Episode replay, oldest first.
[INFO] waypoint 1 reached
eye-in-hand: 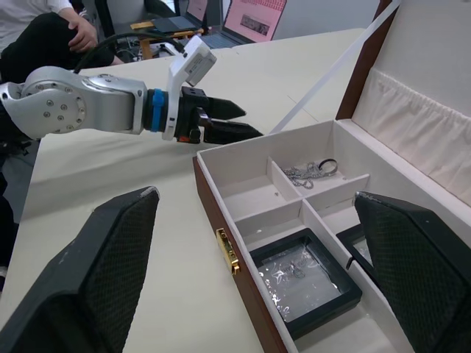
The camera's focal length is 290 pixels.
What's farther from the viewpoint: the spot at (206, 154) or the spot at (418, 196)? the spot at (206, 154)
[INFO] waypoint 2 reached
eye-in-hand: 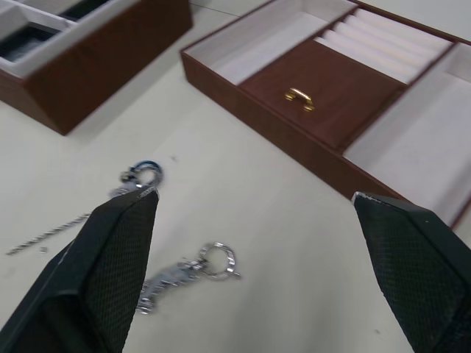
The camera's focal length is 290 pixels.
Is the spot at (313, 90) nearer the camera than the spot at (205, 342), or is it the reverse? the spot at (205, 342)
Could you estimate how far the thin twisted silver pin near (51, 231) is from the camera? 17.5 cm
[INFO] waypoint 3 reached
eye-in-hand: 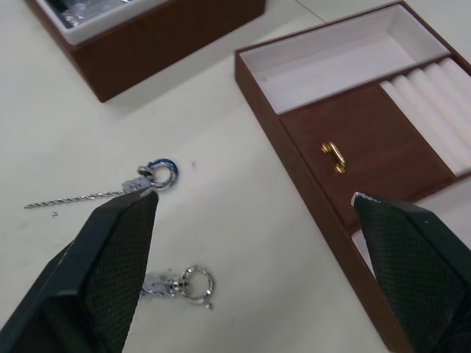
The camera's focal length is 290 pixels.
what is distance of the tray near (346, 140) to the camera 18.1 cm
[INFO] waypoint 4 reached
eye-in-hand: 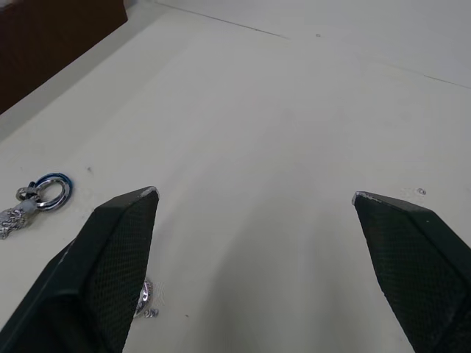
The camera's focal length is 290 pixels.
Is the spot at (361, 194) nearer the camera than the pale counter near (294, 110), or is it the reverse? the spot at (361, 194)
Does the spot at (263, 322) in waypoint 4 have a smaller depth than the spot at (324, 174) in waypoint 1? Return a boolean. true
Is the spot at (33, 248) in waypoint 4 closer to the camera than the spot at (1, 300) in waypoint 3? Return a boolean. true
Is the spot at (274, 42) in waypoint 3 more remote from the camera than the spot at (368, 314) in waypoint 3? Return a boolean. true
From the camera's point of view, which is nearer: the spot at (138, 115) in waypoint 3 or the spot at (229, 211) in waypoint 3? the spot at (229, 211) in waypoint 3
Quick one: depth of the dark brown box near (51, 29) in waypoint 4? 20.2 cm
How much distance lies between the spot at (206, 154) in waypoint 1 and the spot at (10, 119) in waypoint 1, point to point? 19.3 cm
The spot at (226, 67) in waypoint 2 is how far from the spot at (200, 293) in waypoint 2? 18.1 cm
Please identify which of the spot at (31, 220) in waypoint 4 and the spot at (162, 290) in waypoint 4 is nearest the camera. the spot at (162, 290) in waypoint 4
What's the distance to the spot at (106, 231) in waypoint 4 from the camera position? 6.5 cm
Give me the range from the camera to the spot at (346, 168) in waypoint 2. 16.1 cm
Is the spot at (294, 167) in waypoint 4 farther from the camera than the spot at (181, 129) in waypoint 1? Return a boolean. false
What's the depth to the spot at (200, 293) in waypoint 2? 15.1 cm
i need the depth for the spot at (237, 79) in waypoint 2 23.8 cm
